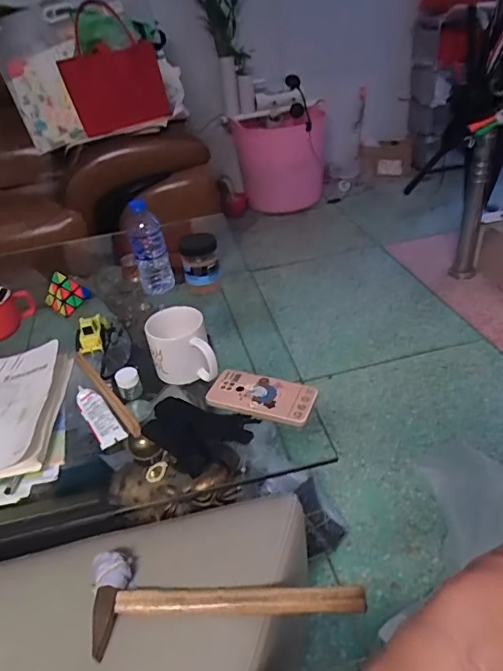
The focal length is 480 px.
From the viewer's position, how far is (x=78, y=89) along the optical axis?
167.6 centimetres

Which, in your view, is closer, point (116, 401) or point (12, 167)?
point (116, 401)

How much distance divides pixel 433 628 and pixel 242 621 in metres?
0.307

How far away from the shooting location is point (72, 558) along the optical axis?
0.593 m

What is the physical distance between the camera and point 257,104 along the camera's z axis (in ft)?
8.439

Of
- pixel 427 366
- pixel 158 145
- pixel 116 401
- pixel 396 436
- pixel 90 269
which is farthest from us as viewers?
pixel 90 269

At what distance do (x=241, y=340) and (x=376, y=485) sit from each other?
0.630 meters

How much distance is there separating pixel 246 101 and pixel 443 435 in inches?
83.30

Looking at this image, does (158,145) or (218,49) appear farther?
(218,49)

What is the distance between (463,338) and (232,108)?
1790mm

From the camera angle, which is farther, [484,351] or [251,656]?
[484,351]

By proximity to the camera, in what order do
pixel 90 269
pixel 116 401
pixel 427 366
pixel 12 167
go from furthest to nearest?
pixel 90 269 > pixel 12 167 > pixel 427 366 > pixel 116 401

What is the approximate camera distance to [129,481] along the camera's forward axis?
0.796m

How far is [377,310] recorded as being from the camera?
1614 millimetres

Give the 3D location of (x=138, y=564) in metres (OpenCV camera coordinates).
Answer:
(-0.136, 0.276, 0.575)

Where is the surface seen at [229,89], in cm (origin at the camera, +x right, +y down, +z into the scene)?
(-11.2, -127.1, 246.4)

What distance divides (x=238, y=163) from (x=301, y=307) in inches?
51.43

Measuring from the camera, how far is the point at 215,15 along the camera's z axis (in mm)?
2150

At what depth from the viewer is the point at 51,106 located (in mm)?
1785

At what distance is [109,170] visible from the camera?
5.567 feet

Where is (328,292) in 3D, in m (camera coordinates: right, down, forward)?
(0.289, -0.161, 1.792)

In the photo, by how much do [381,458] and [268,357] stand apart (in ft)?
1.605

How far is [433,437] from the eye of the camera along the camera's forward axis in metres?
1.145
